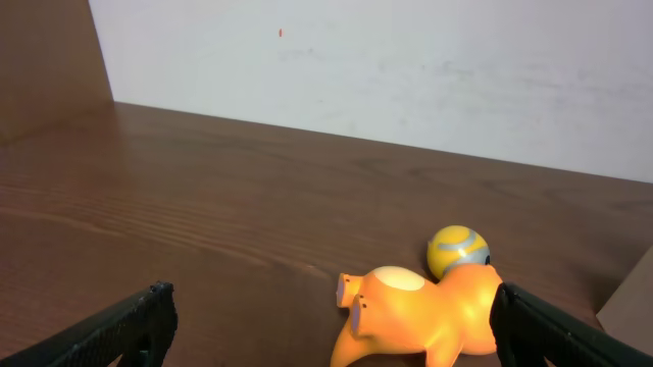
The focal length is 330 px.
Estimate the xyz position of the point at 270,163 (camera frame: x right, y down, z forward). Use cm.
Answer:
(-8.9, -3.2, 50.7)

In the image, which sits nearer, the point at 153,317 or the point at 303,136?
the point at 153,317

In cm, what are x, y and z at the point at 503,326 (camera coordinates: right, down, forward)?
(4.5, 3.7, 8.5)

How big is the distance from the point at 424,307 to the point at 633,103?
538 mm

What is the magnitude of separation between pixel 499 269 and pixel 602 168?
0.379m

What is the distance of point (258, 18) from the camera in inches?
20.87

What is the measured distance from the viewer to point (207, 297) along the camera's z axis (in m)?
0.293

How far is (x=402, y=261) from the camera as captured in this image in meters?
0.354

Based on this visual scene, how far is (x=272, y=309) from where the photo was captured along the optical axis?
0.946ft

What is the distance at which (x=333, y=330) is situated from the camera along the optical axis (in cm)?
27.6

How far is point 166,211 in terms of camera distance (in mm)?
387

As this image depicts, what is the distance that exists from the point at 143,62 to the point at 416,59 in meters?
0.486

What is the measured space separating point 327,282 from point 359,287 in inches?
3.08

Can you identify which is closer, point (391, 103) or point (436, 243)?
point (436, 243)

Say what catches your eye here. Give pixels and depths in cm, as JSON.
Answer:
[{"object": "yellow ball", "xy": [458, 250], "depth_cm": 29.9}, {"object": "orange toy animal", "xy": [429, 316], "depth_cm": 22.4}]

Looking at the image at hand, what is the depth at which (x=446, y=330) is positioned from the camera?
22.6 centimetres

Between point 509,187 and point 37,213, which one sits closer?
point 37,213

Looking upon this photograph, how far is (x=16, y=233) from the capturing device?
335 mm
